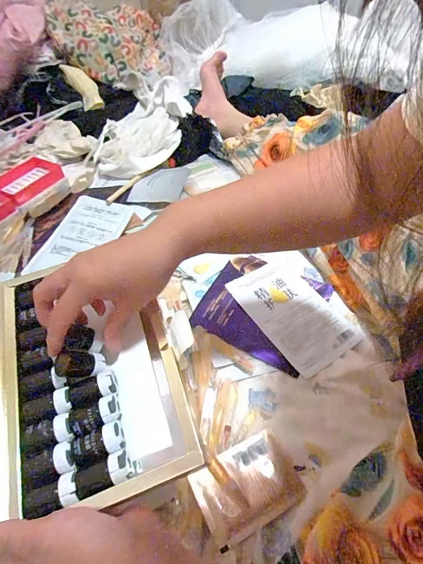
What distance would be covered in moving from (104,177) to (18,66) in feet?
1.825

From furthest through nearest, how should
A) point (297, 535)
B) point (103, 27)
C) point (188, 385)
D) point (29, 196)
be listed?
point (103, 27) → point (29, 196) → point (188, 385) → point (297, 535)

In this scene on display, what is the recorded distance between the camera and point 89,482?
234mm

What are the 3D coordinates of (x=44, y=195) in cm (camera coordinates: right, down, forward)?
(-31.1, -16.2, 62.3)

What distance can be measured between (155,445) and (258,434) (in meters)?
0.133

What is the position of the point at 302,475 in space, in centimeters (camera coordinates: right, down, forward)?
(9.1, 19.4, 33.4)

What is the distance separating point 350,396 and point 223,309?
0.185 meters

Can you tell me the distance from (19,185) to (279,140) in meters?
0.488

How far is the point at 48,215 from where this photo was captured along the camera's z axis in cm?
59.0

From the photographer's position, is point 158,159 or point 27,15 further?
point 27,15

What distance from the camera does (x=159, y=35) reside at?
1.015m

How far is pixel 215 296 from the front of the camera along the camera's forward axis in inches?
18.17

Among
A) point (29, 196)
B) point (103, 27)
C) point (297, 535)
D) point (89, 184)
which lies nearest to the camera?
point (297, 535)

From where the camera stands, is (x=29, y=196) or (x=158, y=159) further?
(x=158, y=159)

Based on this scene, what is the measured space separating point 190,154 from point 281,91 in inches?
10.06

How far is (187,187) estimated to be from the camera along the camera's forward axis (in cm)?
62.9

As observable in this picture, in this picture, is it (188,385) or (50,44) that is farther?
(50,44)

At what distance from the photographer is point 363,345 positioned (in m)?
0.422

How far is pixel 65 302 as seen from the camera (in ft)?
0.878

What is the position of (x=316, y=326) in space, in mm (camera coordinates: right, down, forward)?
(140, 59, 442)

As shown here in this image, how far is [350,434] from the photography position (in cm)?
36.3

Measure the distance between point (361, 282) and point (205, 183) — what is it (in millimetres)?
343

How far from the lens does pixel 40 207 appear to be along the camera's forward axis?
0.617m
